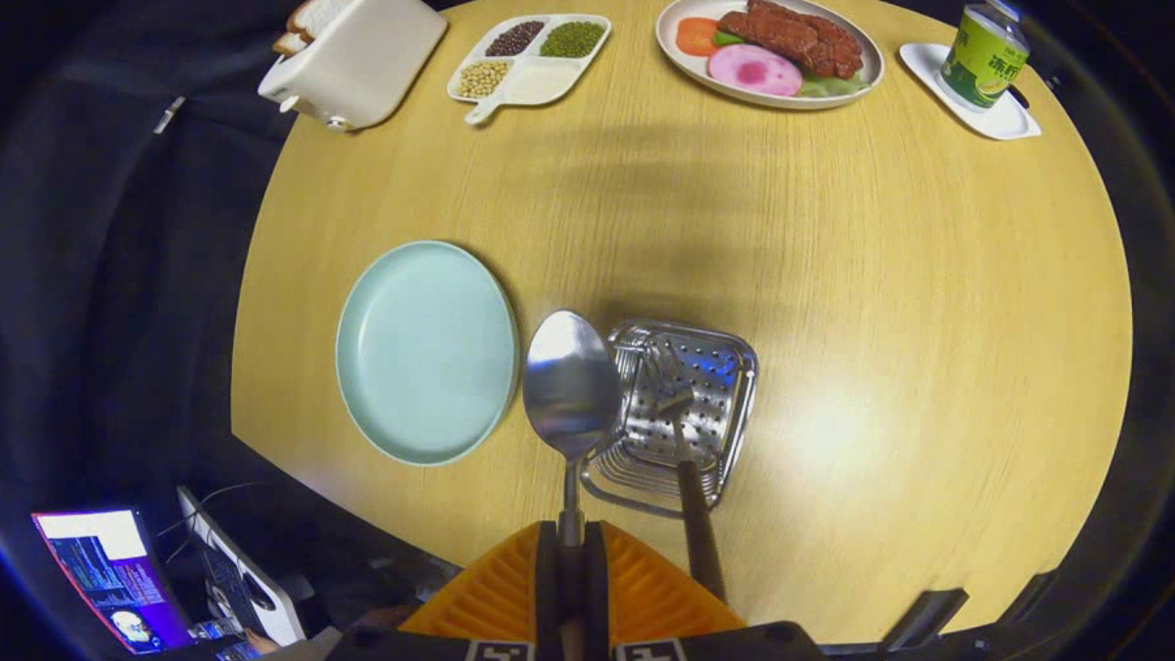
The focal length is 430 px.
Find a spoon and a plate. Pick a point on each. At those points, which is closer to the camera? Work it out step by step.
Spoon: at (573, 391), depth ≈ 14.6 cm
Plate: at (429, 333), depth ≈ 35.5 cm
Compare the depths: 14.6 < 35.5
Closer: spoon
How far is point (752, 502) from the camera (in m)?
0.260
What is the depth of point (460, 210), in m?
0.357
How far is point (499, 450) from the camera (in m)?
0.335
